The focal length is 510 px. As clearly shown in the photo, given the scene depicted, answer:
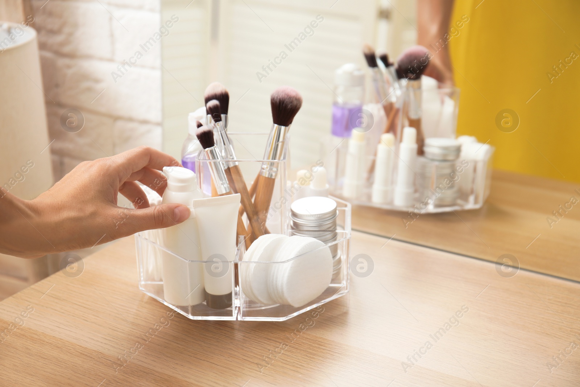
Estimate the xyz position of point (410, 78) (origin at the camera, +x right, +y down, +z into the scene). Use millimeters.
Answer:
(170, -162, 719)

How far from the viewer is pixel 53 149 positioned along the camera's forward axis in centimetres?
113

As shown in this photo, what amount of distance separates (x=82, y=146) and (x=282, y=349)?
0.81 meters

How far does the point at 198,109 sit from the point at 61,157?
0.68 metres

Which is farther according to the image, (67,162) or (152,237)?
(67,162)

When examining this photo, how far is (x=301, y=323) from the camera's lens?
1.64 feet

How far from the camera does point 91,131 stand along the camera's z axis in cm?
108

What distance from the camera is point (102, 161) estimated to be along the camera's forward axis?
496 millimetres

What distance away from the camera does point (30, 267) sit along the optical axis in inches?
36.7

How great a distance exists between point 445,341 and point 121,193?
1.19 feet

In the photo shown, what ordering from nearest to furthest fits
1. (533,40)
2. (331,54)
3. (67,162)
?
(533,40), (331,54), (67,162)

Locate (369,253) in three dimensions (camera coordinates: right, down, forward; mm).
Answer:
(100, 75, 639)

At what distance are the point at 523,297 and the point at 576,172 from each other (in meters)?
0.25

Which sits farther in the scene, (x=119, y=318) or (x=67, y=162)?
(x=67, y=162)

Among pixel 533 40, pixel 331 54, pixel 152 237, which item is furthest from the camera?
pixel 331 54

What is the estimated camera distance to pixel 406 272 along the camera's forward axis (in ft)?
1.96

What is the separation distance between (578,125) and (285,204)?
423 mm

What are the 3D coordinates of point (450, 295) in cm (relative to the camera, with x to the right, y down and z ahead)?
(17, 11, 55)

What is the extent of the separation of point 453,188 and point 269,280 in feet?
1.23

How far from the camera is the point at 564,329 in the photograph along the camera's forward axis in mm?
503

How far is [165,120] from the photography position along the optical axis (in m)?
0.99

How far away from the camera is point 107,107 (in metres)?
1.04

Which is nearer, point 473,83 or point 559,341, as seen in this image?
point 559,341
